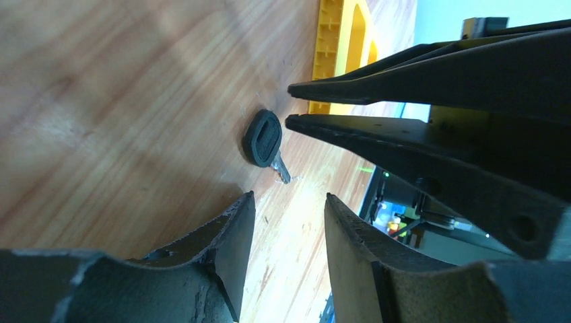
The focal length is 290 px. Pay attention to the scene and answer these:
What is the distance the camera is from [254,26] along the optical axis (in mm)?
127

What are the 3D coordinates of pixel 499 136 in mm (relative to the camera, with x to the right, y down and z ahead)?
(76, -10, 105)

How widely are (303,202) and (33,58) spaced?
183 millimetres

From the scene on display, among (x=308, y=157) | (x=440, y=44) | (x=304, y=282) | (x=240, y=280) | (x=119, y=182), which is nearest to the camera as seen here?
(x=119, y=182)

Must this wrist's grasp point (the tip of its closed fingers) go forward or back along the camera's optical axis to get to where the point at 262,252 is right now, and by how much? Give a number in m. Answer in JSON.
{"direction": "forward", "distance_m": 0.033}

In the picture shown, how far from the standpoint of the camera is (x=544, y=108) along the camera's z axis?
75 millimetres

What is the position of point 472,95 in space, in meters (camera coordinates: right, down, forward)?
(0.058, -0.022, 0.092)

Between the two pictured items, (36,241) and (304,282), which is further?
(304,282)

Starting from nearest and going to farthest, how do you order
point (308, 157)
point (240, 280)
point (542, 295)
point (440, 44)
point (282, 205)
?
point (542, 295) → point (240, 280) → point (440, 44) → point (282, 205) → point (308, 157)

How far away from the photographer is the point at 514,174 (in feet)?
0.296

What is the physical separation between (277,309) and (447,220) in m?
0.311

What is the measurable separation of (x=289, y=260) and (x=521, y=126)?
0.175m

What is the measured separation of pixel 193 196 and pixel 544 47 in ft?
0.394

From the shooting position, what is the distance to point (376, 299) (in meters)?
0.061

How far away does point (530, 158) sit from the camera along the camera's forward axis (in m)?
0.094

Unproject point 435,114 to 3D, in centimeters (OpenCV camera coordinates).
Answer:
(7.0, -2.4, 14.0)

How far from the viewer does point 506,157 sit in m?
0.102

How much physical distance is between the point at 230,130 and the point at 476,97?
9.3 cm

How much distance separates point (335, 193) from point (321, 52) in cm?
15.4

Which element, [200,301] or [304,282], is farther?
[304,282]

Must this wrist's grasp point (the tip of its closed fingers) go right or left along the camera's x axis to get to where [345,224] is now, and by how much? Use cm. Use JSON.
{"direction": "right", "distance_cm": 2.0}

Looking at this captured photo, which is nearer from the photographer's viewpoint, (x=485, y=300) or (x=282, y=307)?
(x=485, y=300)

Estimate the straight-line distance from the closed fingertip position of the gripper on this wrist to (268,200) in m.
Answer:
0.027

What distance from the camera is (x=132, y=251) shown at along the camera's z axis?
9.6cm

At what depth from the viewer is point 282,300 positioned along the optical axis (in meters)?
0.232

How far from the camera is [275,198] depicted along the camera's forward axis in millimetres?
181

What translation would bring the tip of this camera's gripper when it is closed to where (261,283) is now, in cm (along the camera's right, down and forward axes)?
(-1.8, 6.1, 4.1)
